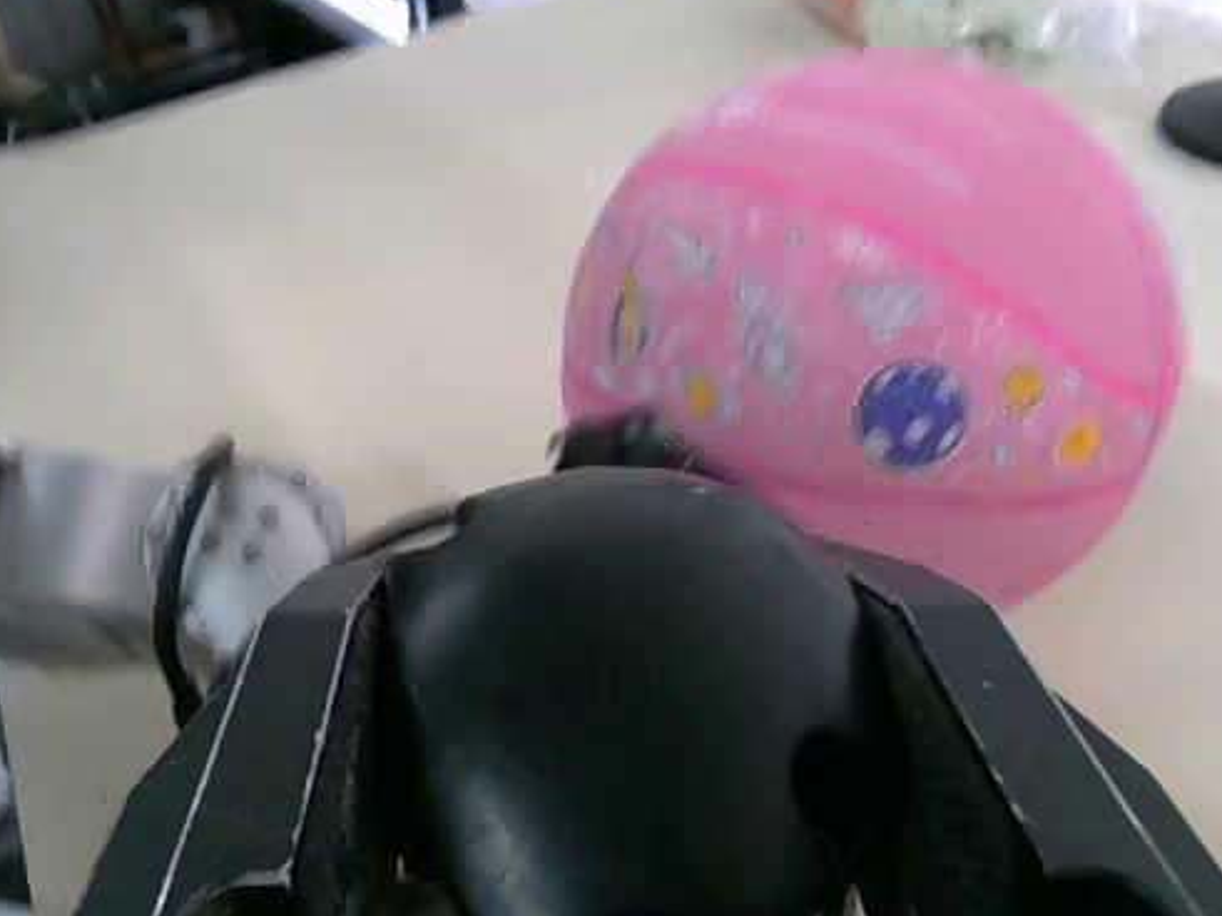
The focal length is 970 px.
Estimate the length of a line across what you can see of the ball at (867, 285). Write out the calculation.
Real size ≈ 15.6 cm
Endpoints: (628, 172), (1163, 425)
Size in the image = √((1163 - 628)² + (425 - 172)²) = 592 px
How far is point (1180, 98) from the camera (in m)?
0.526
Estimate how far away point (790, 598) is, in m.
0.076
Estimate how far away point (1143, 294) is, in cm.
23.5
